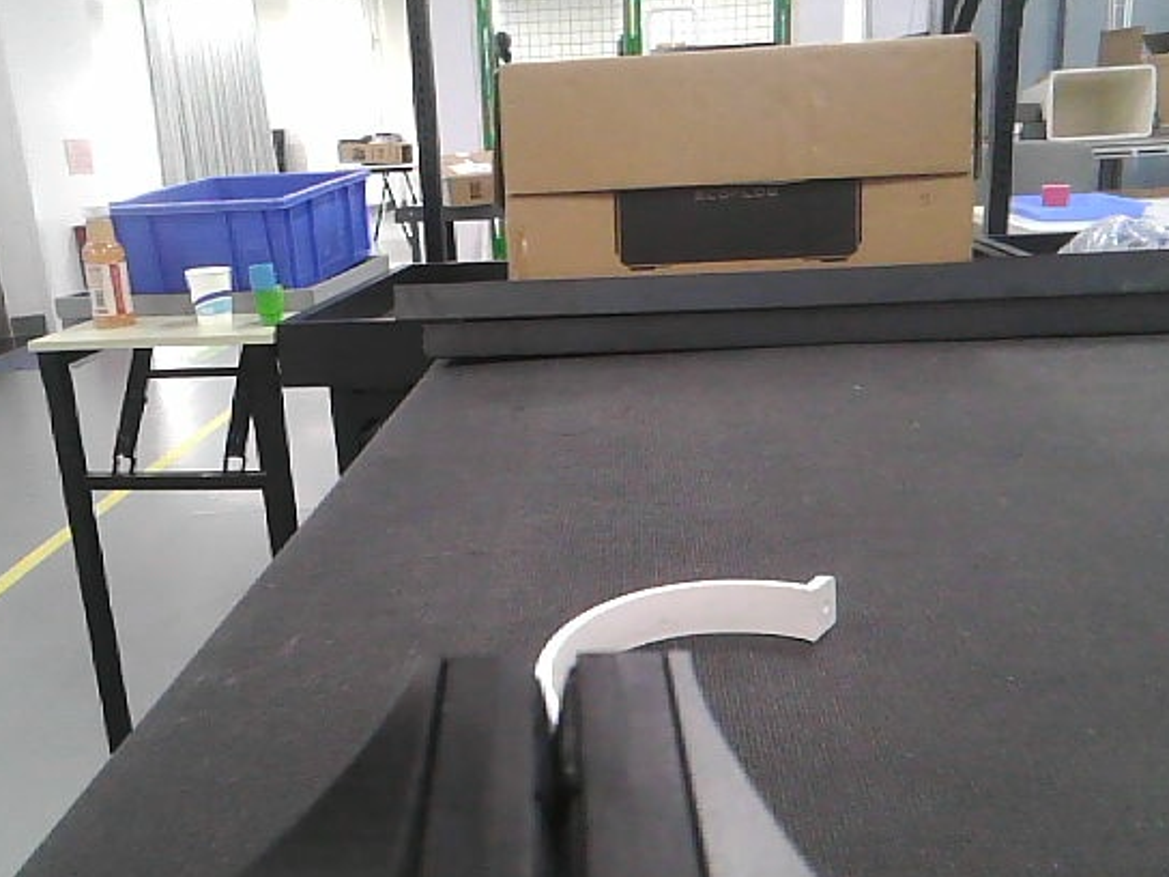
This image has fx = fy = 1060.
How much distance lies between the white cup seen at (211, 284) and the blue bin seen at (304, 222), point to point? 0.20 m.
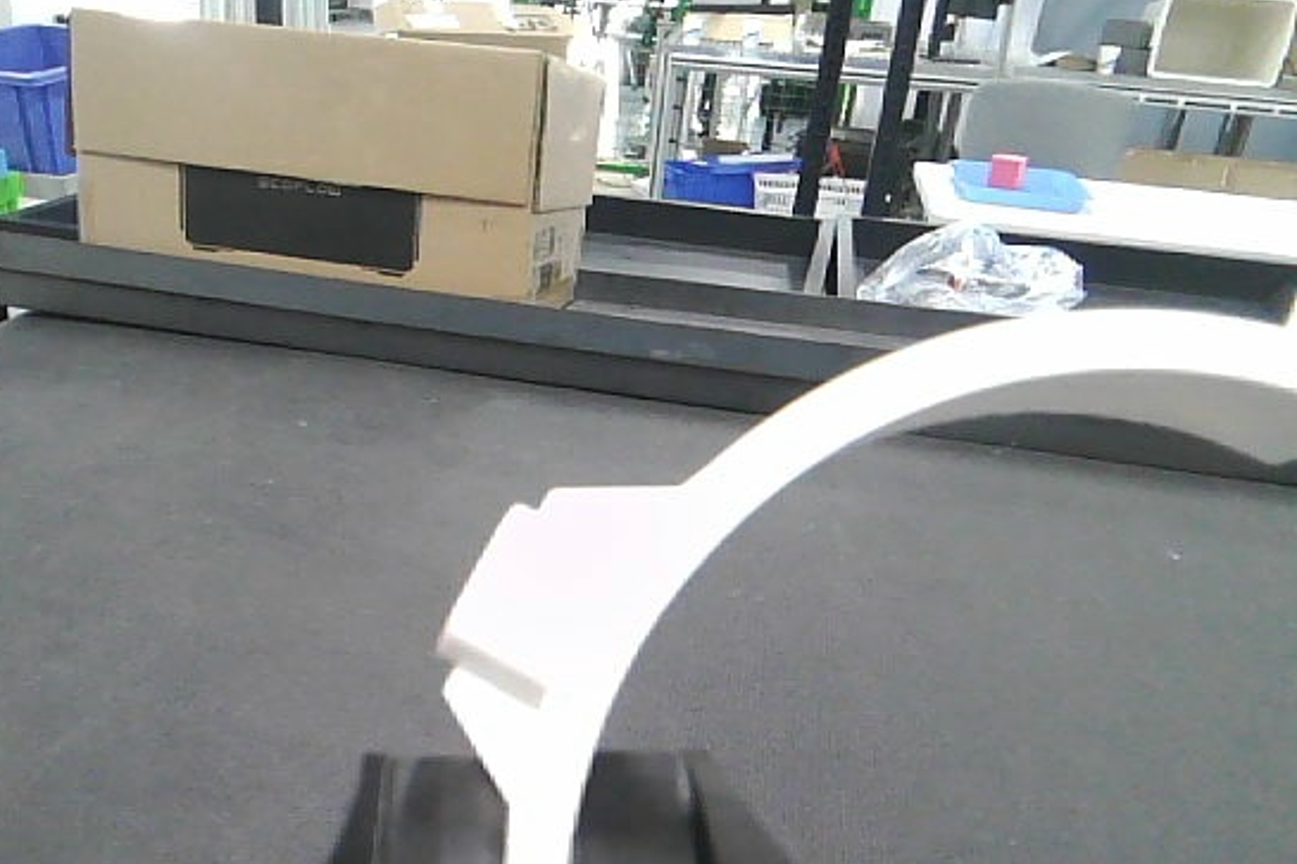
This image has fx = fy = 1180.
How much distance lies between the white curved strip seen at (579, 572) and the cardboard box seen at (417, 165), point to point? 1.01 m.
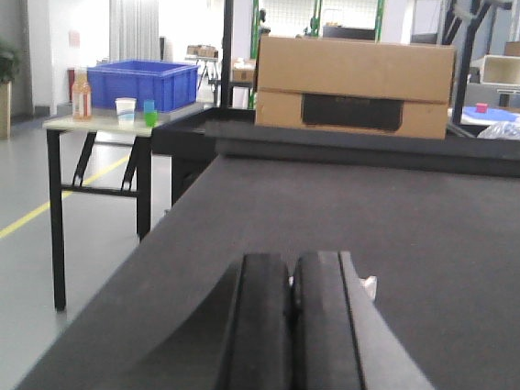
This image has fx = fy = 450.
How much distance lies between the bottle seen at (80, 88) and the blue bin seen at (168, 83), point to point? 0.31 m.
